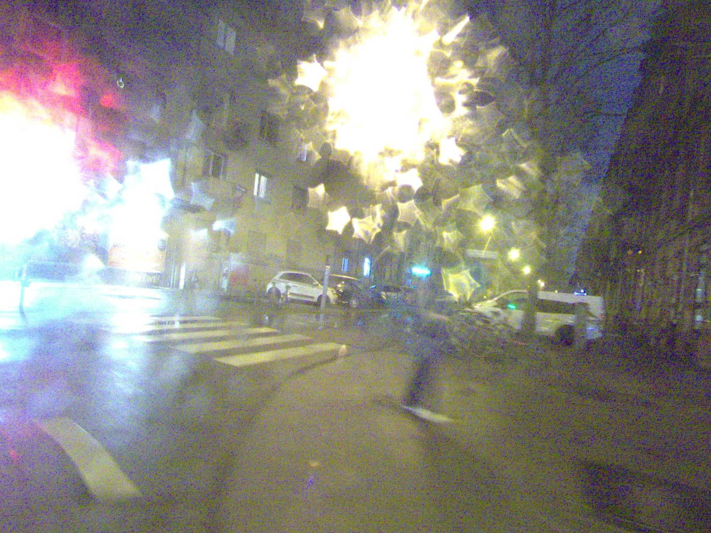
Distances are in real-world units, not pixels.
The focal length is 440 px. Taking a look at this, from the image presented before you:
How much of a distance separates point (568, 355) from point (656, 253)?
1277 centimetres

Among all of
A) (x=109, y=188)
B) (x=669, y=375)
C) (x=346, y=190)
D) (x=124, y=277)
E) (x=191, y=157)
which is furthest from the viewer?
(x=346, y=190)

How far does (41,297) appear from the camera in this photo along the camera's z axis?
35.7 feet

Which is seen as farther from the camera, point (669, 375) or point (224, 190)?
point (224, 190)

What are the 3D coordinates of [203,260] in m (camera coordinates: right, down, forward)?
(-7.61, -0.26, 21.75)

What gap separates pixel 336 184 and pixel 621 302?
72.8 ft

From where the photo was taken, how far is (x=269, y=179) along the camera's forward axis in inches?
1038

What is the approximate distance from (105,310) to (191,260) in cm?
1030

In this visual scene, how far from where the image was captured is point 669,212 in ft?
65.4

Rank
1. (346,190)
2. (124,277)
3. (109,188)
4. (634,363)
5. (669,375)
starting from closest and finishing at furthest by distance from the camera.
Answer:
(669,375)
(634,363)
(109,188)
(124,277)
(346,190)

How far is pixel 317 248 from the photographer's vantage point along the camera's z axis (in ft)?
104

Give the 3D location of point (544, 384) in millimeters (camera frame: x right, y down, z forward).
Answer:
(3284, 1983, 7651)

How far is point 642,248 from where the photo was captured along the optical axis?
24810mm

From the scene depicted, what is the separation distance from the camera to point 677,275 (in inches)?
685

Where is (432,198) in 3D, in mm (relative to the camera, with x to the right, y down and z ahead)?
(9805, -8482, 57078)

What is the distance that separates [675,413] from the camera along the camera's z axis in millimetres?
6455

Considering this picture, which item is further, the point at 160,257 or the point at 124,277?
the point at 160,257

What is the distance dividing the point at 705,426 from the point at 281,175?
24322 millimetres

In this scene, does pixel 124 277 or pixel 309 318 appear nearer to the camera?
pixel 124 277

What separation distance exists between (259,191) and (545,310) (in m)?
16.9

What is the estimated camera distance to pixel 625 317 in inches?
1053

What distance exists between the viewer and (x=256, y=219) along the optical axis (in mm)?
25161

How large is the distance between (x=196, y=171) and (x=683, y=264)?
67.2 ft
